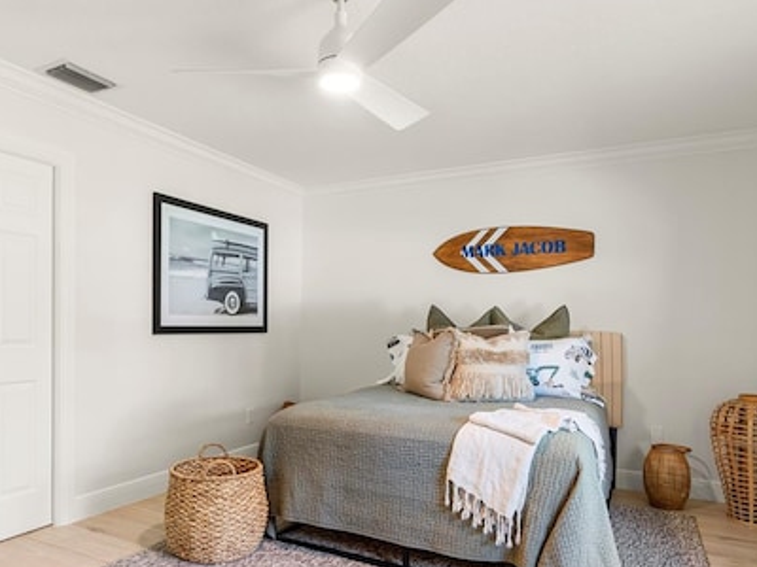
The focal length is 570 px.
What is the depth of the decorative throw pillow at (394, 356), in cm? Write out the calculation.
Opposite edges: (401, 333), (389, 384)
Real span ≈ 35.0 cm
Span in pixels = √((401 − 389)² + (384 − 333)²) = 52 px
Distance = focal length × real span / span in pixels = 570 × 35.0 / 52 = 383.7 cm
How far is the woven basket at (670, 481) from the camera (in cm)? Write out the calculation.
Opposite edges: (667, 443), (667, 511)
Real span ≈ 40.2 cm
Span in pixels = 511 − 443 = 68 px
Distance = focal length × real span / span in pixels = 570 × 40.2 / 68 = 337.0 cm
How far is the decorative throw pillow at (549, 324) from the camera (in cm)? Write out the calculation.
Opposite edges: (531, 328), (570, 328)
Real span ≈ 26.1 cm
Span in pixels = 570 − 531 = 39 px
Distance = focal length × real span / span in pixels = 570 × 26.1 / 39 = 381.5 cm
